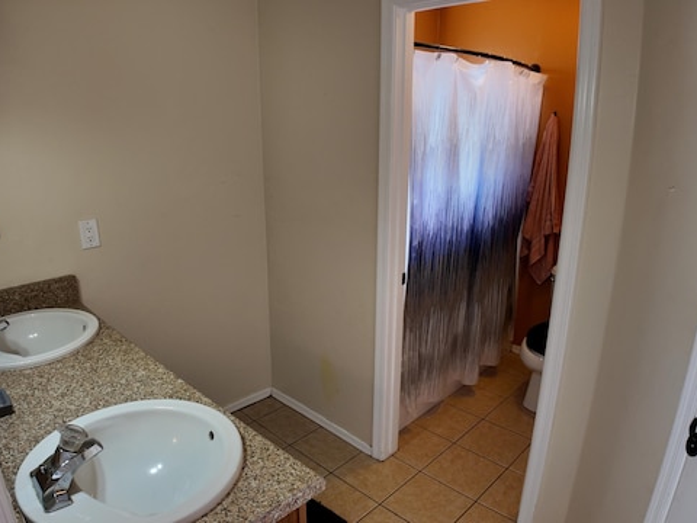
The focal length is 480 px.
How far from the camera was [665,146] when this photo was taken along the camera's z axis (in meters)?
1.19

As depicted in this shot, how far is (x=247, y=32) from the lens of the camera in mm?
2245

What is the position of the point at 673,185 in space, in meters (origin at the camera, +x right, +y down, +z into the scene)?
(0.77, -0.18, 1.16)

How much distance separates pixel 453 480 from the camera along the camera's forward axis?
2200 millimetres

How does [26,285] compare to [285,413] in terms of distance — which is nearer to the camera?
[26,285]

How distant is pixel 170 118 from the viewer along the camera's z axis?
6.83ft

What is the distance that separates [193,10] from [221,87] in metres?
0.33

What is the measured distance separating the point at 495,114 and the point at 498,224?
2.21ft

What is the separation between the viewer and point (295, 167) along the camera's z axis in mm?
2283

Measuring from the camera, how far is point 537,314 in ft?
11.0

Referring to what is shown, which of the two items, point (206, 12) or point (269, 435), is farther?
point (269, 435)

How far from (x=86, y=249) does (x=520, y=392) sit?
2.50 m

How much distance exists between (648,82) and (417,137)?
40.5 inches

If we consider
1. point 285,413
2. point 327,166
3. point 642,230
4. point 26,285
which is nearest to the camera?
point 642,230

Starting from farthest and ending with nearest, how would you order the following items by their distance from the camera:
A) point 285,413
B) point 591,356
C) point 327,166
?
1. point 285,413
2. point 327,166
3. point 591,356

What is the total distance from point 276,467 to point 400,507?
1.20 meters

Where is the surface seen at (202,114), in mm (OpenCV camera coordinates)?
(-669, -674, 2175)

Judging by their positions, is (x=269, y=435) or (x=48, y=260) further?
(x=269, y=435)

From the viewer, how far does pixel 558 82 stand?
292 centimetres

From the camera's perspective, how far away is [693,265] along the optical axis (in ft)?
3.57

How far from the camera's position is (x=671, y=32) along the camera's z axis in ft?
3.80

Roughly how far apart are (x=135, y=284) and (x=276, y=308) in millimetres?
770

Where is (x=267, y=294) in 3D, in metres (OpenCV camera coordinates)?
(-0.45, 0.18, 2.65)
